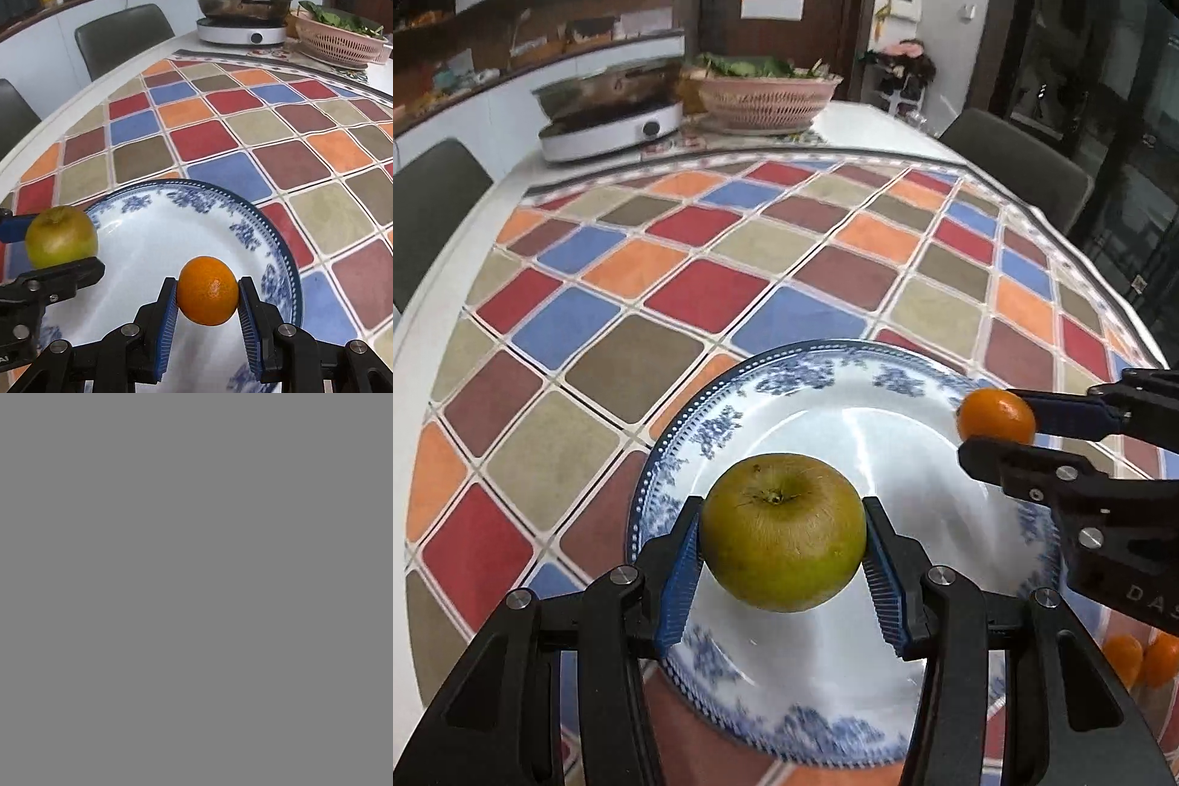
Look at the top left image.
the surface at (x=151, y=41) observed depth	0.723 meters
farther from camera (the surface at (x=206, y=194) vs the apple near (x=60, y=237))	the surface at (x=206, y=194)
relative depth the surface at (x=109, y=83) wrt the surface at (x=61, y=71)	-0.353 meters
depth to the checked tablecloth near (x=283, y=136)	0.279 meters
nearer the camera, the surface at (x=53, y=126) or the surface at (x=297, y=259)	the surface at (x=297, y=259)
